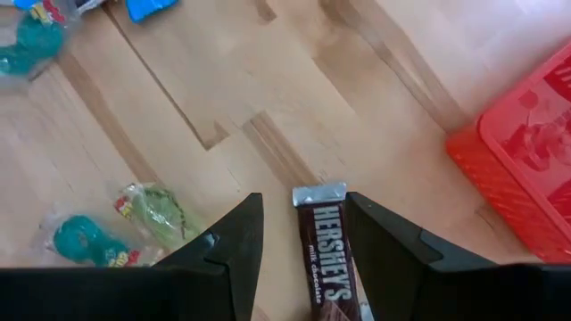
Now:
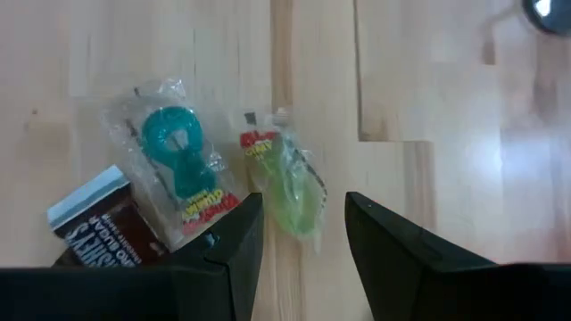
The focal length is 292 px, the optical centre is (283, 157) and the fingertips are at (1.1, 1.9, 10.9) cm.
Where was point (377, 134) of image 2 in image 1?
[217, 135]
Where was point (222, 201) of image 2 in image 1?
[129, 258]
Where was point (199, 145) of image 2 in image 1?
[95, 235]
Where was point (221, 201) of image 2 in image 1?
[128, 259]
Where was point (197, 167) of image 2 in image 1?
[100, 250]
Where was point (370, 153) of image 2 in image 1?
[221, 153]
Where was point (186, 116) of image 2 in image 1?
[78, 221]
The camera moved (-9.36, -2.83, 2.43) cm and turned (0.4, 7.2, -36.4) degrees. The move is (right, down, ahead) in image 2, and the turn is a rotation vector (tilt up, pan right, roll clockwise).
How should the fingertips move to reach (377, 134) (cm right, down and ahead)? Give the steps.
Same point in image 1: (217, 135)
Lens distortion: small
Corrected for the turn = (217, 135) rotated by (-0.4, -7.2, 36.4) degrees = (206, 89)
Parallax in x = 206 - 377 = -171 px
Pixels from centre = 206 - 283 = -77 px
Depth = (focal length * move right - pixels from centre * move ahead) / parallax = (292 * (-9.36) - (-77) * 2.43) / (-171) = (-2733.12 - (-187.11)) / (-171) = -2546.01 / (-171) = 14.9 cm
Right of the camera = (x - centre x) * depth / focal length = (377 - 283) * 14.9 / 292 = 4.8 cm
Down from the camera = (y - centre y) * depth / focal length = (134 - 157) * 14.9 / 292 = -1.2 cm
Offset = (right, down, depth) - fingertips = (4.8, -1.2, 14.9) - (1.1, 1.9, 10.9) = (3.7, -3.1, 4.0) cm
Between the fingers? no
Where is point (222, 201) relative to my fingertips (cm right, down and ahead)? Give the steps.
Same point in image 1: (129, 258)
Lens distortion: small
Corrected for the turn = (129, 258) rotated by (-0.4, -7.2, 36.4) degrees = (46, 136)
Parallax in x = 46 - 222 = -176 px
Pixels from centre = 46 - 283 = -237 px
Depth = (focal length * move right - pixels from centre * move ahead) / parallax = (292 * (-9.36) - (-237) * 2.43) / (-176) = (-2733.12 - (-575.91)) / (-176) = -2157.21 / (-176) = 12.3 cm
Right of the camera = (x - centre x) * depth / focal length = (222 - 283) * 12.3 / 292 = -2.6 cm
Down from the camera = (y - centre y) * depth / focal length = (201 - 157) * 12.3 / 292 = 1.9 cm
Offset = (right, down, depth) - fingertips = (-2.6, 1.9, 12.3) - (1.1, 1.9, 10.9) = (-3.7, 0.0, 1.4) cm
Between the fingers? maybe
